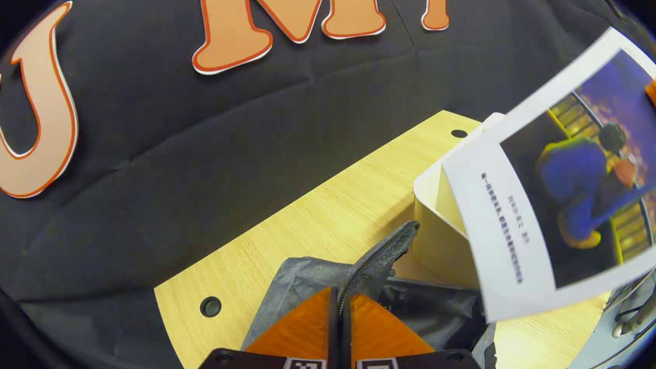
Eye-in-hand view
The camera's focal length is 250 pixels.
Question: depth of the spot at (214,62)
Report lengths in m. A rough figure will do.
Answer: 0.28 m

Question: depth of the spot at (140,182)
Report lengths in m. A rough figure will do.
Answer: 0.31 m

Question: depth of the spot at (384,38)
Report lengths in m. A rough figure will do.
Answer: 0.44 m

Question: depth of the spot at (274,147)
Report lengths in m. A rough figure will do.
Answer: 0.46 m

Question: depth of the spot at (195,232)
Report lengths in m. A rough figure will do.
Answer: 0.45 m

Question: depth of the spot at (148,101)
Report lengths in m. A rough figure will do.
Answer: 0.25 m

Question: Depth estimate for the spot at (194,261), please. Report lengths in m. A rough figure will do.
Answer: 0.50 m

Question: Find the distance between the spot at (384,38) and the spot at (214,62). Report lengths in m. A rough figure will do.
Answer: 0.36 m

